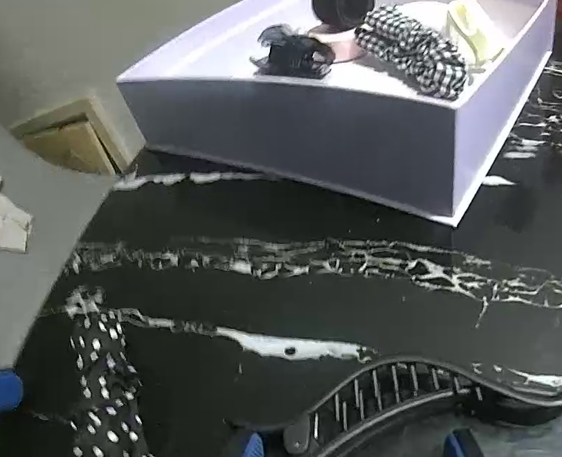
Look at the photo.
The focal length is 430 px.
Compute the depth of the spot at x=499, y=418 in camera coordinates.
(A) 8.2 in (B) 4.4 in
(B) 4.4 in
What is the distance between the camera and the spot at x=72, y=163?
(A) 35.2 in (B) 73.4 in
(A) 35.2 in
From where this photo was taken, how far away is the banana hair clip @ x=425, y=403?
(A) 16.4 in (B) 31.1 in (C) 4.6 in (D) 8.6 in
(C) 4.6 in
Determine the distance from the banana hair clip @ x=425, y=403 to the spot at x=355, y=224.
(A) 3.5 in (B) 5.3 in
(A) 3.5 in
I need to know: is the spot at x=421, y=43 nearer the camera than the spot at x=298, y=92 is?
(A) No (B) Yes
(A) No
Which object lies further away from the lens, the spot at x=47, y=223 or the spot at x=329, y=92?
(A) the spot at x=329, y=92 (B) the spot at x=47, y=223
(B) the spot at x=47, y=223
